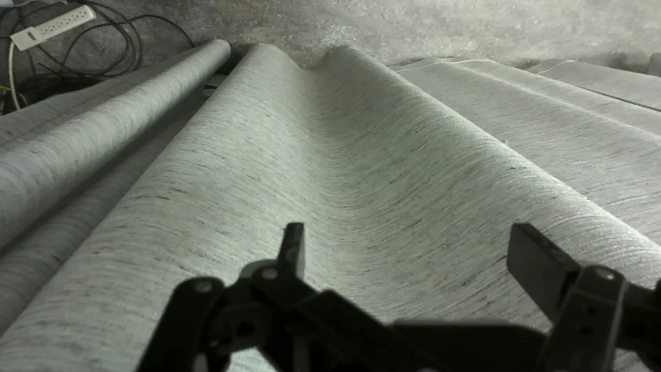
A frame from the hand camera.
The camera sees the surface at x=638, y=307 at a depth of one hundred ten millimetres.
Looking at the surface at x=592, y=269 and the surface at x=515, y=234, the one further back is the surface at x=515, y=234.
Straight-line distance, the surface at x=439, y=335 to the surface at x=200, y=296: sixty-three millimetres.
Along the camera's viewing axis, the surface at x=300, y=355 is ninety-eight millimetres out.
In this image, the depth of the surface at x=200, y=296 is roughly one hundred three millimetres.
